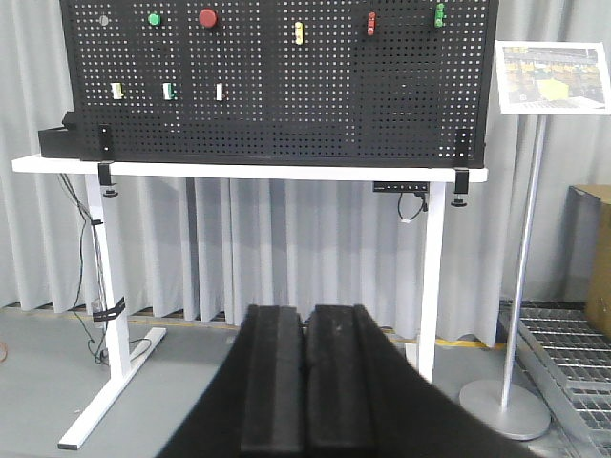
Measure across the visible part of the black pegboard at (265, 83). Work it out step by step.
Physical size ≈ 98.9 cm
Opposite edges: (73, 83), (489, 83)
Apparent size = 489 − 73 = 416 px
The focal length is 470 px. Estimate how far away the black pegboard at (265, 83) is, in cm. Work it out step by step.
Distance from the camera = focal length × physical size / apparent size = 470 × 98.9 / 416 = 111.7 cm
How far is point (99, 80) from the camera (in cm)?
116.8
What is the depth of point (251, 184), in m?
1.849
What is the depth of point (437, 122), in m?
1.107
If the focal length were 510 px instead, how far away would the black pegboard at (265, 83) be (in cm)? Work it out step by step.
Distance from the camera = focal length × physical size / apparent size = 510 × 98.9 / 416 = 121.2 cm
